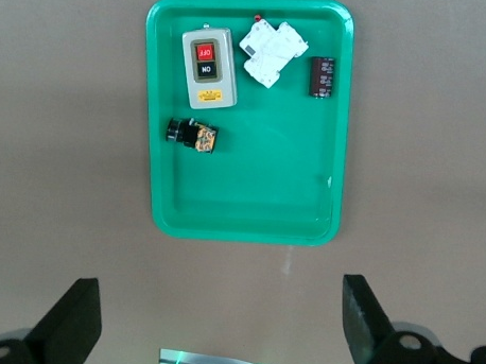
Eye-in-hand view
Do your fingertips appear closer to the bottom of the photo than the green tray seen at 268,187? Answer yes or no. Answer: Yes.
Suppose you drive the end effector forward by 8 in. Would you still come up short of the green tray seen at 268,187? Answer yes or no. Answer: Yes.
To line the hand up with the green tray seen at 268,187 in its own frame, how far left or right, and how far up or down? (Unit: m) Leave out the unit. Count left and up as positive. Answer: (-0.037, -0.059)
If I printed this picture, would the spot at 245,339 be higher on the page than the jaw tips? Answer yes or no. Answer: No.
